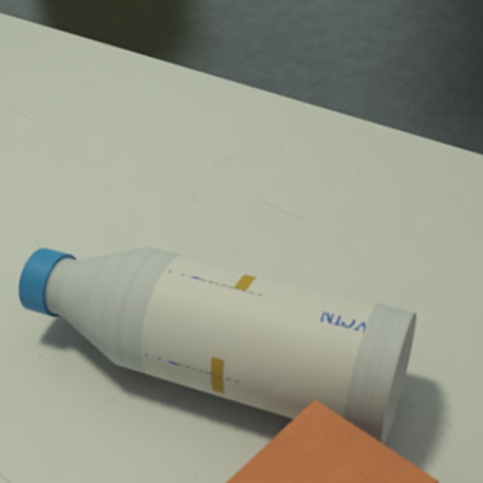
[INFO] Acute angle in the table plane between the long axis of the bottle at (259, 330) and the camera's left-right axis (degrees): 22
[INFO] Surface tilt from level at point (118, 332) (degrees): 69
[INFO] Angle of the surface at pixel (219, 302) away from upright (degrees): 70
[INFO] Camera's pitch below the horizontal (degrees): 38
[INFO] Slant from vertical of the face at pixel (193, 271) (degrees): 83
